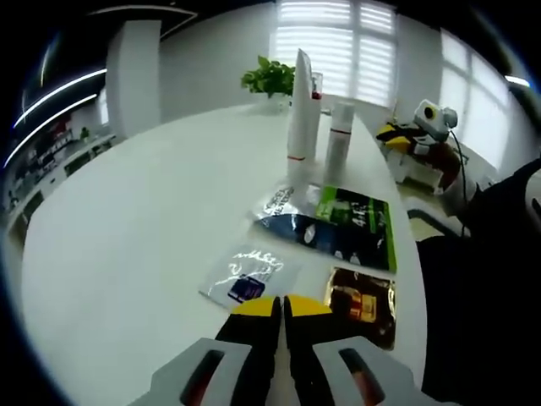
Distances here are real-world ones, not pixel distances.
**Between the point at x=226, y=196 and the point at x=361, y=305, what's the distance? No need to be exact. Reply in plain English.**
The point at x=361, y=305 lies at a distance from the point at x=226, y=196 of about 194 millimetres.

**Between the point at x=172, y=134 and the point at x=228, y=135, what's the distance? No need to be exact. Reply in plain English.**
The point at x=228, y=135 lies at a distance from the point at x=172, y=134 of about 294 millimetres.

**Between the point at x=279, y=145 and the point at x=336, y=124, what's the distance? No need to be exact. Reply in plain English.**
The point at x=336, y=124 lies at a distance from the point at x=279, y=145 of about 208 millimetres.

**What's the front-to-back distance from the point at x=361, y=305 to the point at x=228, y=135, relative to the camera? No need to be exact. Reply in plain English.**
Subtracting the depth of the point at x=361, y=305 from that of the point at x=228, y=135 gives 358 millimetres.

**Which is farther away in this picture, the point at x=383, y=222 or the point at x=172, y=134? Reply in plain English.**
Of the point at x=383, y=222 and the point at x=172, y=134, the one with the larger depth is the point at x=172, y=134.

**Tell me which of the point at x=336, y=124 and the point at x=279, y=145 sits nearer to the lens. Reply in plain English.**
Between the point at x=279, y=145 and the point at x=336, y=124, the nearer to the camera turns out to be the point at x=336, y=124.

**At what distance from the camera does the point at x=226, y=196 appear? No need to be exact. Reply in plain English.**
From the lens, the point at x=226, y=196 is about 224 millimetres away.

